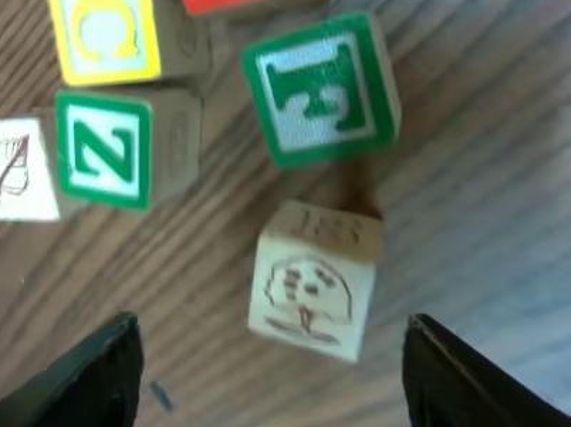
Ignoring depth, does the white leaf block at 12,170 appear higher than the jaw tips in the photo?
Yes
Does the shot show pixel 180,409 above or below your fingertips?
Below
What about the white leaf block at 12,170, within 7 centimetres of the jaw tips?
No
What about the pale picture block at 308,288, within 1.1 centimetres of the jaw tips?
No
